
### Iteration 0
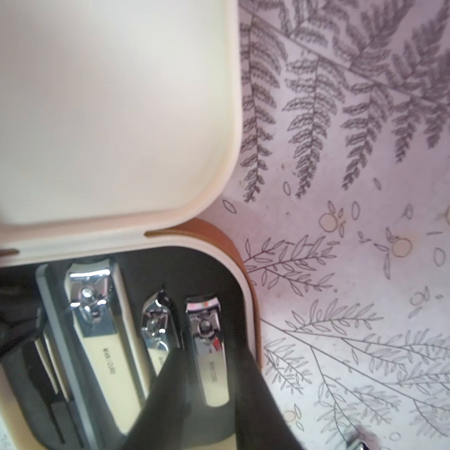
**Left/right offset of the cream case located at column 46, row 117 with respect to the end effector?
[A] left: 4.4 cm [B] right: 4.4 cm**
A

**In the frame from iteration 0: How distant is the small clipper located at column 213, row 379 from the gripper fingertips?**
0.8 cm


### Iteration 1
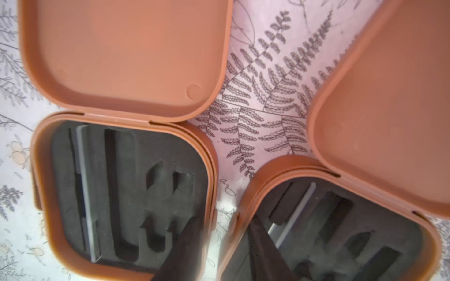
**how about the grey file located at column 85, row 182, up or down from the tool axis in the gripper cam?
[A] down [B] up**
B


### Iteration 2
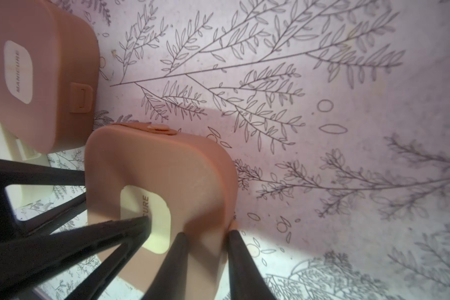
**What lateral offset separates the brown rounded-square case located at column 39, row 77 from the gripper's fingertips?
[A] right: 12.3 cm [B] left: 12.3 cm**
B

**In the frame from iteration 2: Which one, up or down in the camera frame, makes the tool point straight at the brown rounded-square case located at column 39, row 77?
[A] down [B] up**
B

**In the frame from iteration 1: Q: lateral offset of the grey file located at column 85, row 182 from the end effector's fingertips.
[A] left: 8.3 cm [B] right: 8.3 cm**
A

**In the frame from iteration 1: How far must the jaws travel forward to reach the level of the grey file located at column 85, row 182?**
1.1 cm

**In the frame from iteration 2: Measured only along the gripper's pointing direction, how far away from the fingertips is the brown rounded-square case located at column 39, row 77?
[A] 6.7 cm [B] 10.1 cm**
A

